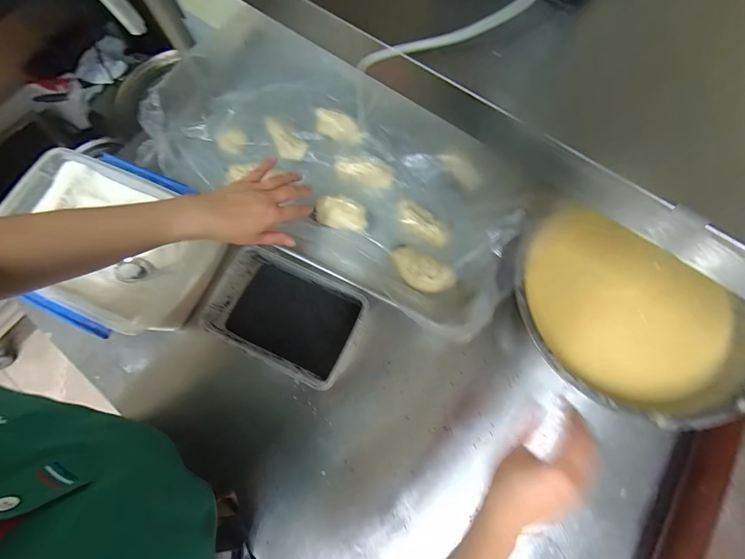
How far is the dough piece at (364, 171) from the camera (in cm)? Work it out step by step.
Edge pixels: (336, 160), (393, 181)
True size ≈ 10.2 cm
Size in pixels = √((393 − 336)² + (181 − 160)²) = 61 px
Focal length ≈ 320 px
Distance = focal length × true size ÷ size in pixels = 320 × 10.2 ÷ 61 = 53.5 cm
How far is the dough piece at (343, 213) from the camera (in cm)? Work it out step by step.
Edge pixels: (314, 210), (367, 221)
True size ≈ 8.9 cm
Size in pixels = √((367 − 314)² + (221 − 210)²) = 54 px
Distance = focal length × true size ÷ size in pixels = 320 × 8.9 ÷ 54 = 52.7 cm
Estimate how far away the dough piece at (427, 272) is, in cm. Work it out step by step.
Edge pixels: (390, 254), (453, 286)
True size ≈ 11.0 cm
Size in pixels = √((453 − 390)² + (286 − 254)²) = 71 px
Distance = focal length × true size ÷ size in pixels = 320 × 11.0 ÷ 71 = 49.6 cm
